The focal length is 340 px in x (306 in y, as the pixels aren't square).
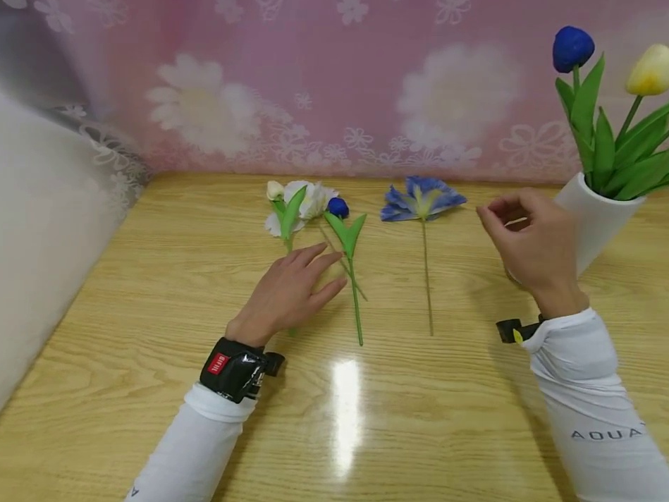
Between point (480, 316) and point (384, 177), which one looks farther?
point (384, 177)

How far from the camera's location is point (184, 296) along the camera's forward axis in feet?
1.734

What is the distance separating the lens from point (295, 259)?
44.0cm

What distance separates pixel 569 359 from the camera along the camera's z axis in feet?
0.931

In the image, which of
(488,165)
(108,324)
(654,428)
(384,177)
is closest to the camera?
(654,428)

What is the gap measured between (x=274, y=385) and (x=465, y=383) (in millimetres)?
241

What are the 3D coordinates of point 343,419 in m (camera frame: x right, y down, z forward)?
(0.011, 0.221, 0.402)

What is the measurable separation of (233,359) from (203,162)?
1.533ft

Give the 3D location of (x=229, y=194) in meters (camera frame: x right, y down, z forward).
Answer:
(-0.198, -0.120, 0.660)

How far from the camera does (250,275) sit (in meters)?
0.538

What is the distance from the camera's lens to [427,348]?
44.4 cm

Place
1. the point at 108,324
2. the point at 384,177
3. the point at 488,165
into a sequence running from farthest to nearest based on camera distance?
the point at 384,177, the point at 488,165, the point at 108,324

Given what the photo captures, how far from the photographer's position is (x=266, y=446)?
1.295 feet

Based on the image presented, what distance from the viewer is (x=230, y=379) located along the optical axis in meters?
0.345

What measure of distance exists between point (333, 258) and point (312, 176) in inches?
10.90

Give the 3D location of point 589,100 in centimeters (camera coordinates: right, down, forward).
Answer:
(24.5, -16.0, 31.0)

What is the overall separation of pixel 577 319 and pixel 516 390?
0.166 metres

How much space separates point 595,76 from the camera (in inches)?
11.84

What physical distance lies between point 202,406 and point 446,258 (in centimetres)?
39.5

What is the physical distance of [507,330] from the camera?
14.35 inches

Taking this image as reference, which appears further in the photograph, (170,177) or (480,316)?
(170,177)

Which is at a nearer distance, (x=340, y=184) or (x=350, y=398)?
(x=350, y=398)

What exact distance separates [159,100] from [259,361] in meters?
0.472
